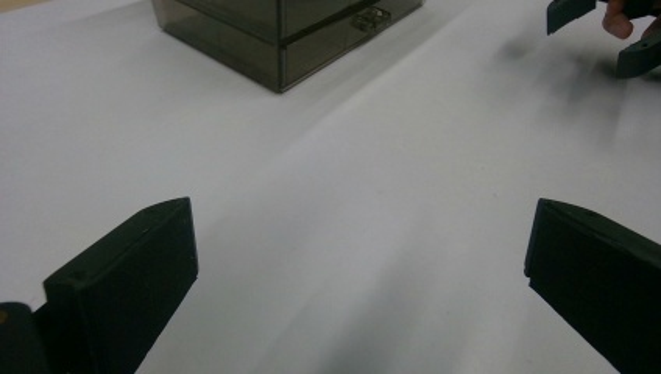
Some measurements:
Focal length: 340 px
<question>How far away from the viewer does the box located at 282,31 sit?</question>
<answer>about 8.1 inches</answer>
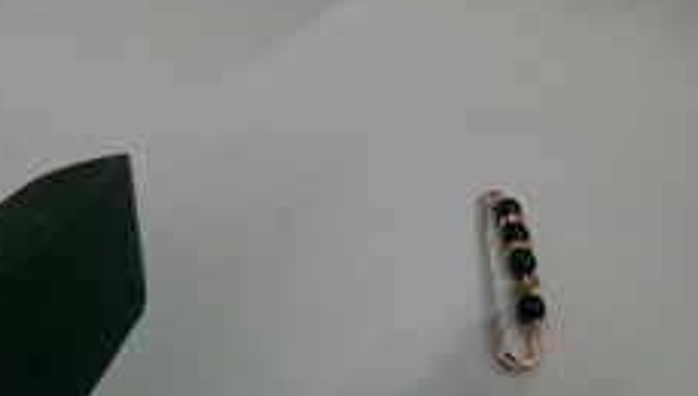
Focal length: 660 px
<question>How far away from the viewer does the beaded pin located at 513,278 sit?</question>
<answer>about 7.2 inches</answer>
